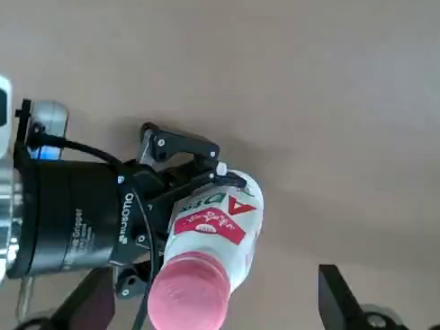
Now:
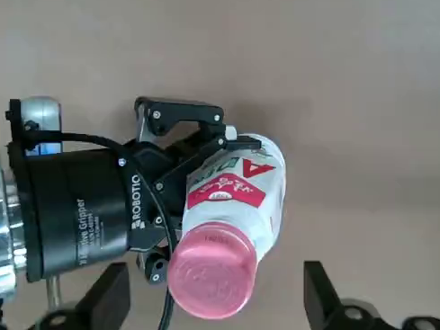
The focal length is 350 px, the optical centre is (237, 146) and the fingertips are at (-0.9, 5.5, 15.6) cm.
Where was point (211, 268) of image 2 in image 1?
[188, 295]
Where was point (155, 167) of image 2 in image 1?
[148, 189]
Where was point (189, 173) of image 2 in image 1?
[177, 199]
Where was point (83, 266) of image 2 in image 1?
[65, 272]
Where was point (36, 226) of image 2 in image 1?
[35, 226]
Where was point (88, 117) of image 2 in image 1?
[88, 124]
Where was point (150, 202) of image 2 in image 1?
[137, 221]
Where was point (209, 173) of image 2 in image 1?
[196, 203]
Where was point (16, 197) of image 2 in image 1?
[21, 196]
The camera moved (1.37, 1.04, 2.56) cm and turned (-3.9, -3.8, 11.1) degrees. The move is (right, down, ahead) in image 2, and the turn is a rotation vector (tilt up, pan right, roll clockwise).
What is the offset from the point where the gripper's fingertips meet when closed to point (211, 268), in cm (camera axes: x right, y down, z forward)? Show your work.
Same point in image 1: (188, 295)
Lens distortion: small
With the camera's turn undone = (188, 295) rotated by (3.9, 3.8, -11.1) degrees = (239, 271)
Shift in x = 239 - 211 = 28 px
Pixels from centre = 239 - 237 = 2 px
Depth = (focal length * move right - pixels from centre * move ahead) / shift = (350 * 1.37 - 2 * 2.56) / 28 = (479.5 - 5.12) / 28 = 474.38 / 28 = 16.9 cm
Right of the camera = (x - centre x) * depth / focal length = (211 - 237) * 16.9 / 350 = -1.3 cm
Down from the camera = (y - centre y) * depth / focal length = (268 - 146) * 16.9 / 350 = 5.9 cm
From the fingertips = (right, down, depth) - fingertips = (-1.3, 5.9, 16.9) - (-0.9, 5.5, 15.6) = (-0.4, 0.4, 1.3) cm
If I closed now, would that point be between the fingertips? maybe
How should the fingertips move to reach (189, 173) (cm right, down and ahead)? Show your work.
Same point in image 1: (177, 199)
Lens distortion: small
With the camera's turn undone = (177, 199) rotated by (3.9, 3.8, -11.1) degrees = (210, 183)
Shift in x = 210 - 189 = 21 px
Pixels from centre = 210 - 237 = -27 px
Depth = (focal length * move right - pixels from centre * move ahead) / shift = (350 * 1.37 - (-27) * 2.56) / 21 = (479.5 - (-69.12)) / 21 = 548.62 / 21 = 26.1 cm
Right of the camera = (x - centre x) * depth / focal length = (189 - 237) * 26.1 / 350 = -3.6 cm
Down from the camera = (y - centre y) * depth / focal length = (173 - 146) * 26.1 / 350 = 2.0 cm
From the fingertips = (right, down, depth) - fingertips = (-3.6, 2.0, 26.1) - (-0.9, 5.5, 15.6) = (-2.7, -3.5, 10.5) cm
If I closed now, would that point be between the fingertips? no
